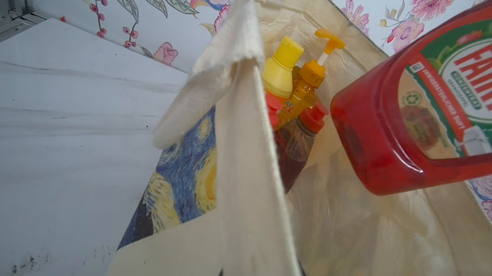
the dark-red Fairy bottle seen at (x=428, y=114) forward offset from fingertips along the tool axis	50 millimeters.
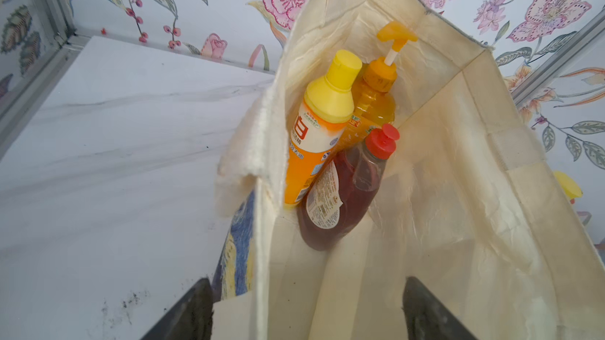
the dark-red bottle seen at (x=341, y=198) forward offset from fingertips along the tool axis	159 millimeters.
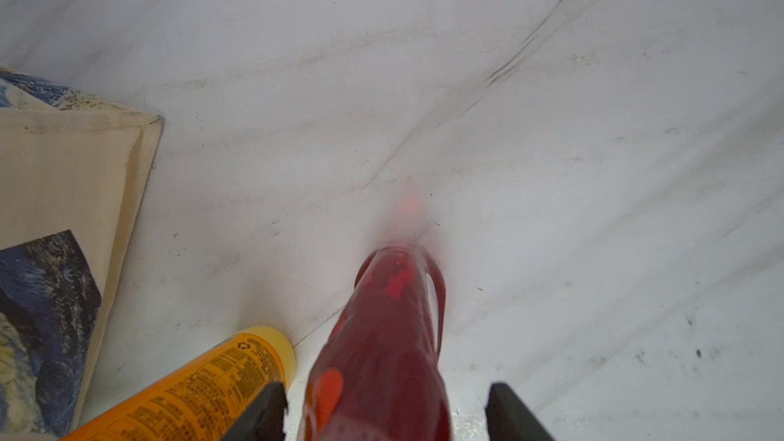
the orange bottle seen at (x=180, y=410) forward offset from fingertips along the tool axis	31 millimeters.
